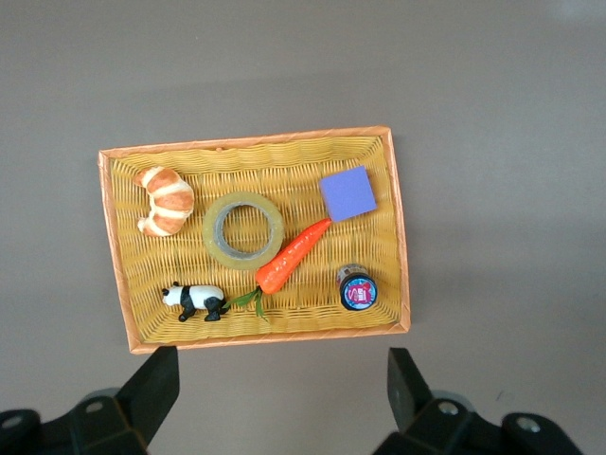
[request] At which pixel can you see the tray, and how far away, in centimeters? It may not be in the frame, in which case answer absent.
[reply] 255,138, 48.9 cm
